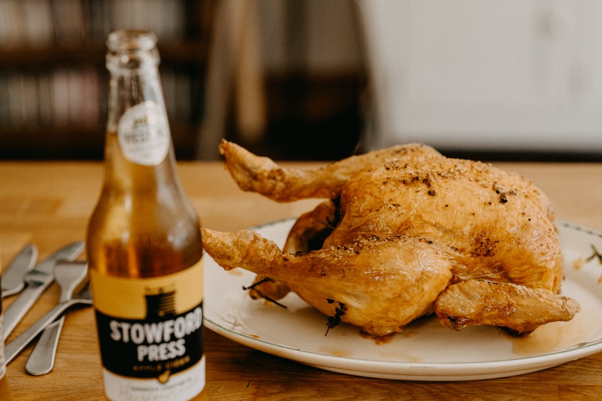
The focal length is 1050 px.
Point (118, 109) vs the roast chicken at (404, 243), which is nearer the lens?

Point (118, 109).

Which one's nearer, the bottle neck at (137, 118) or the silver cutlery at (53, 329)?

The bottle neck.

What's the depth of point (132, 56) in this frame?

23.7 inches.

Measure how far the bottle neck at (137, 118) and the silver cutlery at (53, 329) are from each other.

10.5 inches.

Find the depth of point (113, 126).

24.2 inches.

